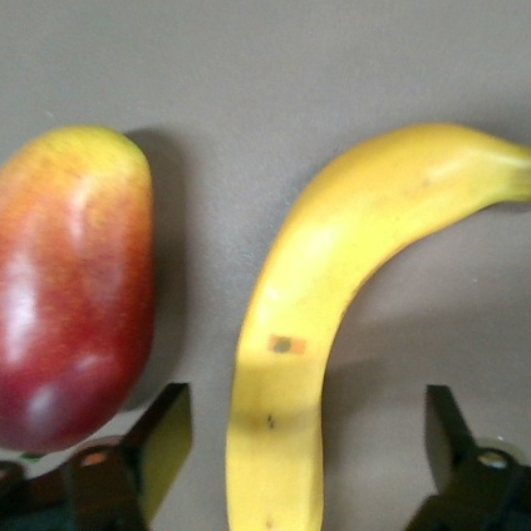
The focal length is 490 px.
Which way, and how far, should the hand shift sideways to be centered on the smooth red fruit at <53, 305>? It comes to 81 millimetres left.
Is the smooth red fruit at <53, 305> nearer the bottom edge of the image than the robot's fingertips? No.
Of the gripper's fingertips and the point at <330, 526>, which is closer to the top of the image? The gripper's fingertips are closer to the top edge than the point at <330, 526>.
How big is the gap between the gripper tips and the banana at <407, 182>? The fingertips are 86 millimetres from the banana at <407, 182>.
